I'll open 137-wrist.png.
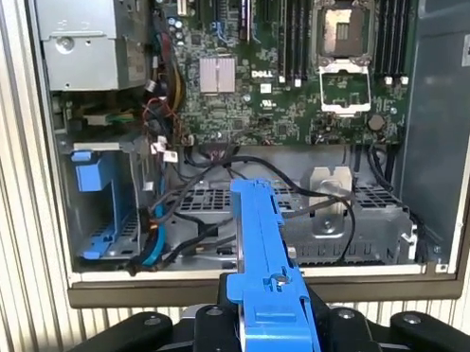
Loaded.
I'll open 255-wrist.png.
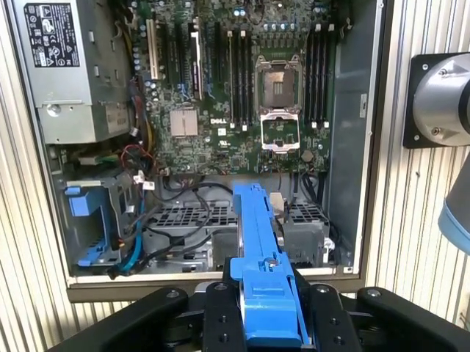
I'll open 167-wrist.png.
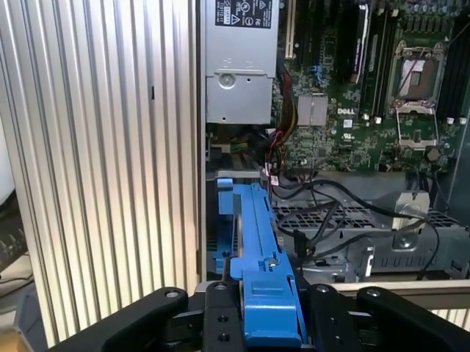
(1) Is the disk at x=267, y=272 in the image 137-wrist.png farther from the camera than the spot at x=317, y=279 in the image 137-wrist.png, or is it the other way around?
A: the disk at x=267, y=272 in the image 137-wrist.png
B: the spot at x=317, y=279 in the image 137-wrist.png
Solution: B: the spot at x=317, y=279 in the image 137-wrist.png
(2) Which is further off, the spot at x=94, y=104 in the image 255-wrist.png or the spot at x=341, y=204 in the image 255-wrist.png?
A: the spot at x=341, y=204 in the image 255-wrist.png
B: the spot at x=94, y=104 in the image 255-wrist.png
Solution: A: the spot at x=341, y=204 in the image 255-wrist.png
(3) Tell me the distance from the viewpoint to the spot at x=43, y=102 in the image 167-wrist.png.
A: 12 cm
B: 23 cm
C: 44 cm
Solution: C: 44 cm
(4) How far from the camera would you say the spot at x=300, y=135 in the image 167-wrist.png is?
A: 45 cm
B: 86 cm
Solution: A: 45 cm
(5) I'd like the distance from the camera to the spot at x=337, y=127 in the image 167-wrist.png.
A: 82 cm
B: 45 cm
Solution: B: 45 cm
